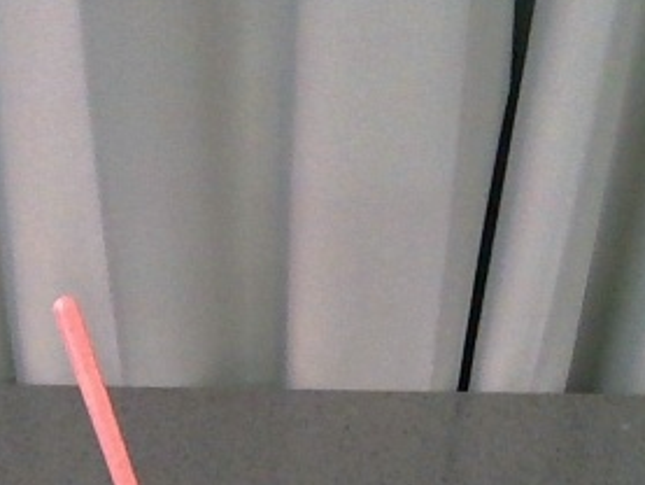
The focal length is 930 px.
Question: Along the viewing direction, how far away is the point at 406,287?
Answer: 622 millimeters.

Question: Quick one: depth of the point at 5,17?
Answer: 528 millimeters.

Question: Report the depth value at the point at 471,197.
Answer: 606 millimeters.

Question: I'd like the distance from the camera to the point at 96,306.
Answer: 610 millimeters.

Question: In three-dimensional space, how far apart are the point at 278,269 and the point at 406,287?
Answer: 86 millimeters.

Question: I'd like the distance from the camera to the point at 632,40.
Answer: 571 millimeters.

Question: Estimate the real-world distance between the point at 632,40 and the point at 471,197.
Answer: 123 millimeters.

